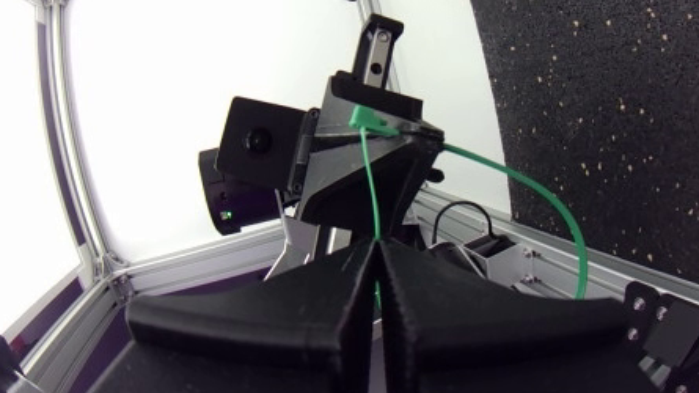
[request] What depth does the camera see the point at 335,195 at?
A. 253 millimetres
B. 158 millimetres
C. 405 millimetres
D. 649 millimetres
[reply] B. 158 millimetres
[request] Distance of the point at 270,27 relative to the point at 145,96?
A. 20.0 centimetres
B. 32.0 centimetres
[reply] B. 32.0 centimetres
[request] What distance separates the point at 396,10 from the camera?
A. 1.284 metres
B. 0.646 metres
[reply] B. 0.646 metres
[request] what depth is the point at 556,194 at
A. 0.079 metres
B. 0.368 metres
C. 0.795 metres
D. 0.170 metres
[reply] B. 0.368 metres
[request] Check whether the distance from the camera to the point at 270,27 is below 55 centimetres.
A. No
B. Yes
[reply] A. No
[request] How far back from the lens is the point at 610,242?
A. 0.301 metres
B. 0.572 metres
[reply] A. 0.301 metres
